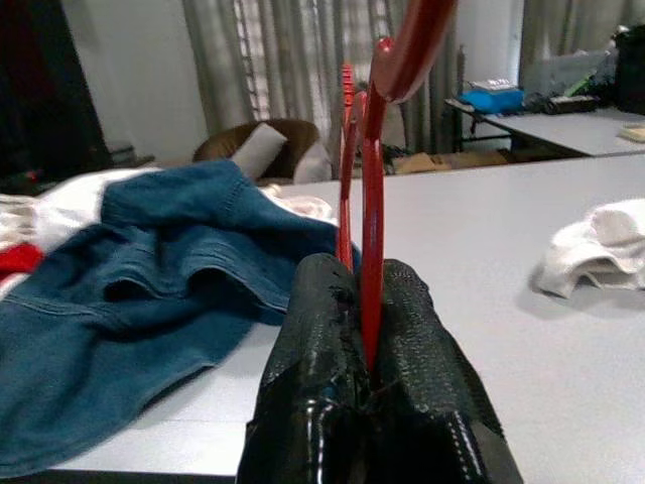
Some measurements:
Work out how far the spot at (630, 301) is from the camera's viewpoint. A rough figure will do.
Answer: about 335 mm
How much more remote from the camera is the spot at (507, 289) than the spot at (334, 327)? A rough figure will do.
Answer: about 313 mm
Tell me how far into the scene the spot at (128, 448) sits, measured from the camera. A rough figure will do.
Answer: about 259 mm
